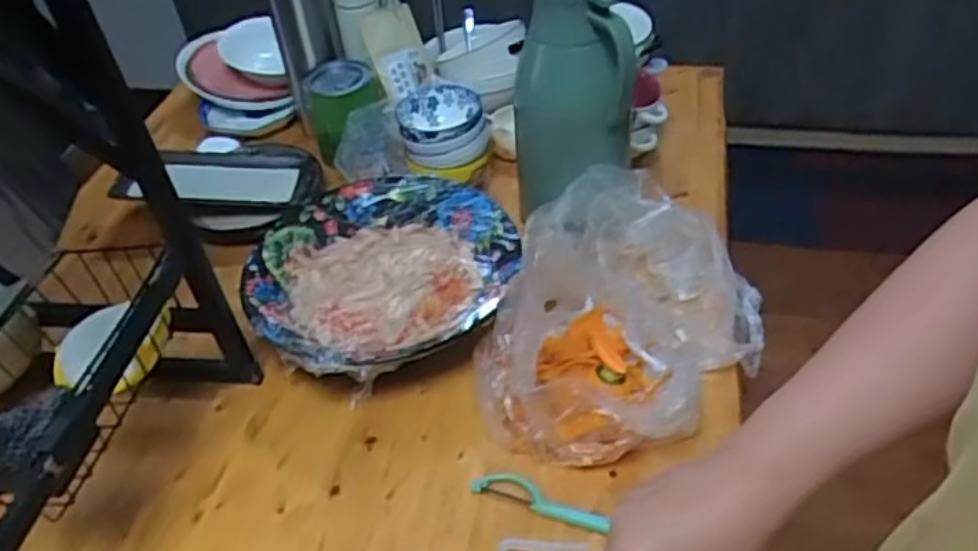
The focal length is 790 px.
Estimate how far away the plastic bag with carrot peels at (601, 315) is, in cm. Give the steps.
Endpoints: (607, 165), (607, 464)
Actual span ~ 30.6 cm
Apparent span = 464 - 165 = 299 px
Depth = focal length * actual span / apparent span = 790 * 30.6 / 299 = 80.8 cm
